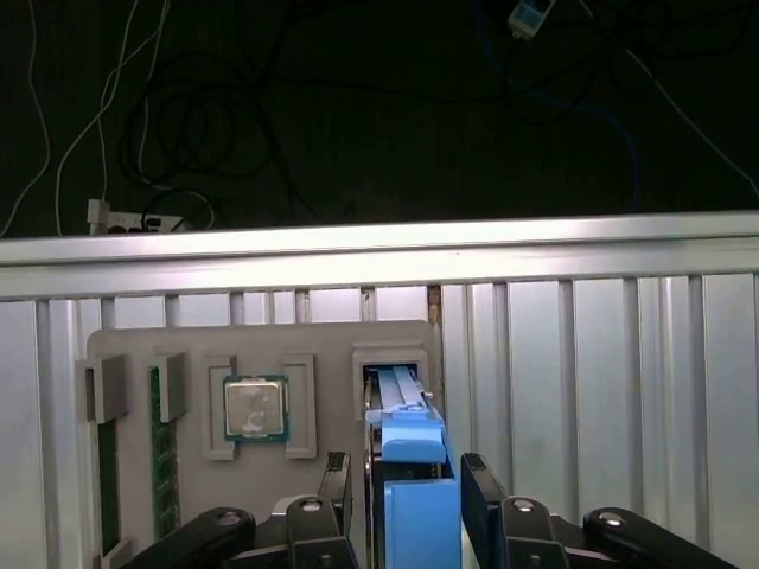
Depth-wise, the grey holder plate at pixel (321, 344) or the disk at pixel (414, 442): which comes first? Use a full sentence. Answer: Between the grey holder plate at pixel (321, 344) and the disk at pixel (414, 442), the one that comes first in depth is the disk.
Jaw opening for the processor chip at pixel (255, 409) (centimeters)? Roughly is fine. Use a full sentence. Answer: For the processor chip at pixel (255, 409), the width is 4 cm.
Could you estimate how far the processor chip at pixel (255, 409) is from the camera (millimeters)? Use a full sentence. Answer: Measured from the camera, the processor chip at pixel (255, 409) is 263 mm away.
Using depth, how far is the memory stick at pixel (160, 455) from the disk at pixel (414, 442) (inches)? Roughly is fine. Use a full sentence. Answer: The disk at pixel (414, 442) lies at a distance from the memory stick at pixel (160, 455) of about 7 in.
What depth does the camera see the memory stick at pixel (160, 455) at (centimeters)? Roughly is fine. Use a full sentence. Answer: The camera sees the memory stick at pixel (160, 455) at a depth of 25 cm.
